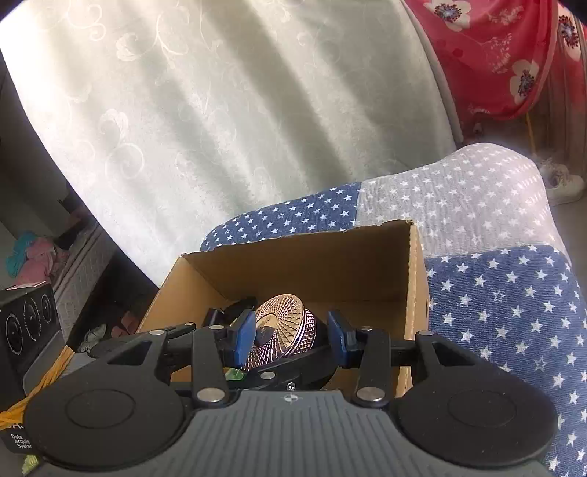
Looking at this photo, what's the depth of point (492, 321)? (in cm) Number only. 20.3
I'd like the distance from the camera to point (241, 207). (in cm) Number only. 67.8
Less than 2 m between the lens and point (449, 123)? yes
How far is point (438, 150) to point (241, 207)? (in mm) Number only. 801
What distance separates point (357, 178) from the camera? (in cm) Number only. 99.3
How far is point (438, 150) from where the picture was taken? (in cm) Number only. 92.4
